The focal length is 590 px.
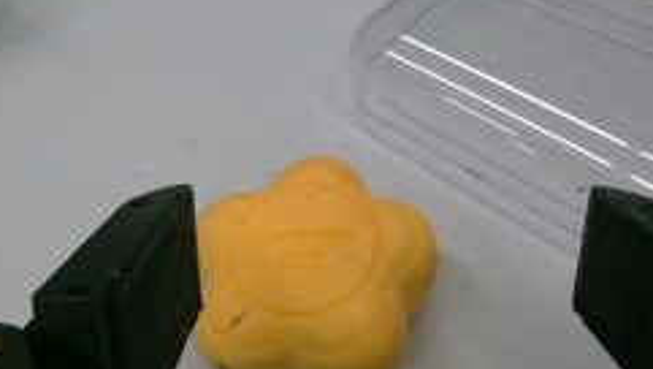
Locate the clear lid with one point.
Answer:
(575, 82)

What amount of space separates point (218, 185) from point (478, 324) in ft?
0.318

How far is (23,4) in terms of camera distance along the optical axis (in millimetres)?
285

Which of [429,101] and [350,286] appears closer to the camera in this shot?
[350,286]

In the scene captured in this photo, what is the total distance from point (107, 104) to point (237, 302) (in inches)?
5.26

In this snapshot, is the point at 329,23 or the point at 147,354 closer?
the point at 147,354

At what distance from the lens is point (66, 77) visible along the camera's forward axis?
0.248m

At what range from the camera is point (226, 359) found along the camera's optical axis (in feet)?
0.431

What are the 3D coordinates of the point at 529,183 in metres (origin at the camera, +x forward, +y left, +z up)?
(0.188, -0.065, 0.000)

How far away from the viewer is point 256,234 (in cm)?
14.5

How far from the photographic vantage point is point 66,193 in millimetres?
208

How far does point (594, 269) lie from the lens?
0.096 metres

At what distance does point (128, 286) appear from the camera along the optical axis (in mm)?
71

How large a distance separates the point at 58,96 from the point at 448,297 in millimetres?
175

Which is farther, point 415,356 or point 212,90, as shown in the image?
point 212,90

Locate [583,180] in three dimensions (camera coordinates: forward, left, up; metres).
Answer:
(0.186, -0.082, 0.001)

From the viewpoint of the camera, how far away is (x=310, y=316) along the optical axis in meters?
0.131
